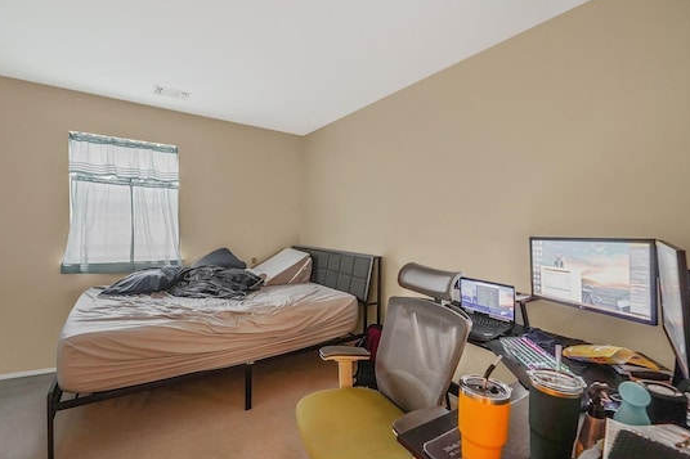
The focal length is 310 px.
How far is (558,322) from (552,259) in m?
0.43

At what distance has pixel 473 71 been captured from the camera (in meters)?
2.32

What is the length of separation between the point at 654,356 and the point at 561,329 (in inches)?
15.4

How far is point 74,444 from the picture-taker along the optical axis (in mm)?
1914

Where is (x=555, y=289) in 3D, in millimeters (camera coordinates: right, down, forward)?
(1144, 330, 1732)

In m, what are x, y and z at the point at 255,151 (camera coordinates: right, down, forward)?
(-1.18, -1.03, 4.04)

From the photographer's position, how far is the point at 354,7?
181cm

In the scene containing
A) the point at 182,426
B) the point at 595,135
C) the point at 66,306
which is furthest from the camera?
the point at 66,306

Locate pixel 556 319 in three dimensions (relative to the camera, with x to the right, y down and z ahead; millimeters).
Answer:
(1258, 537, 1892)

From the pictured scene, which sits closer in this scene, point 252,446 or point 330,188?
point 252,446

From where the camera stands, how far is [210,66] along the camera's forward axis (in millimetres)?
2464

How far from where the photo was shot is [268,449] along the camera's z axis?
1948 mm

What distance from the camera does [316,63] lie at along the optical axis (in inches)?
96.3

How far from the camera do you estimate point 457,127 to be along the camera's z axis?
2.43m

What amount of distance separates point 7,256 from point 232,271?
1956 millimetres

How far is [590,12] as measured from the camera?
1.76m

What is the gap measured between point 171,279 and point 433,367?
2.62 meters

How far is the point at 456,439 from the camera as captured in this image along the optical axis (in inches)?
35.3

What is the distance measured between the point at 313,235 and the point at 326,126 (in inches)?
56.0

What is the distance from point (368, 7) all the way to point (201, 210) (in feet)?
9.38

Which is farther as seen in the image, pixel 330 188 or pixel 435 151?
pixel 330 188

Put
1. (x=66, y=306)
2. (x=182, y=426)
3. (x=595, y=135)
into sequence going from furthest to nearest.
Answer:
(x=66, y=306) > (x=182, y=426) > (x=595, y=135)

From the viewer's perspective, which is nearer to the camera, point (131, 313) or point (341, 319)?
point (131, 313)
